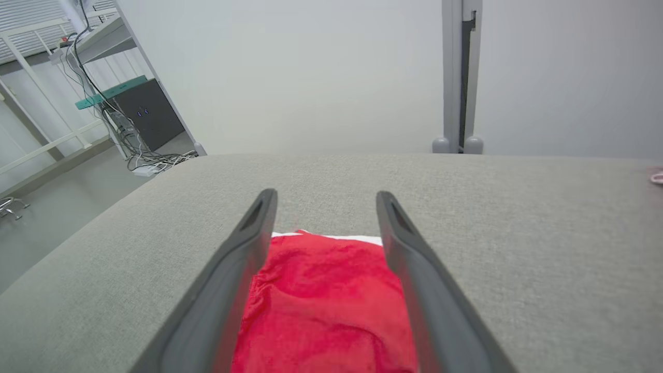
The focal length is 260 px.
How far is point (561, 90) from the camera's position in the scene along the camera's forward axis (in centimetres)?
46.7

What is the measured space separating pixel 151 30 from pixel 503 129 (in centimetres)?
108.0

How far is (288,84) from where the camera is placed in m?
0.71

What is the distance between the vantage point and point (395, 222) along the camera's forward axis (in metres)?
0.09

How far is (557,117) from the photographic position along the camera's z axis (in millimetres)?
497

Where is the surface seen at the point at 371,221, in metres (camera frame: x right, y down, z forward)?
(0.042, 0.040, 0.266)

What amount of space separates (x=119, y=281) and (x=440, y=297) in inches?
14.67

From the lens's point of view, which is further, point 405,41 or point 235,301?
point 405,41

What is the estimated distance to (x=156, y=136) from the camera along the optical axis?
194.7 centimetres

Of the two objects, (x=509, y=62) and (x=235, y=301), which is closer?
(x=235, y=301)

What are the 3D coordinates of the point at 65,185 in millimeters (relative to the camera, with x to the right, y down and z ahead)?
(-2187, 16, 1985)

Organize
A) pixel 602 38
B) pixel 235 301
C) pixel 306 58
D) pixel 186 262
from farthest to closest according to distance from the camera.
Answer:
1. pixel 306 58
2. pixel 602 38
3. pixel 186 262
4. pixel 235 301

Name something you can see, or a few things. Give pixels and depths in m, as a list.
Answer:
- garment (323, 305): 0.164 m
- dark cabinet (140, 114): 1.810 m

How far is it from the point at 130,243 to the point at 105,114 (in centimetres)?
185.8

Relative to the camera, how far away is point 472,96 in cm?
54.3

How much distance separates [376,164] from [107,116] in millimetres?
2104

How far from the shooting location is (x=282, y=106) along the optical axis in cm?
77.3

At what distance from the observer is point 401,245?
0.08 m
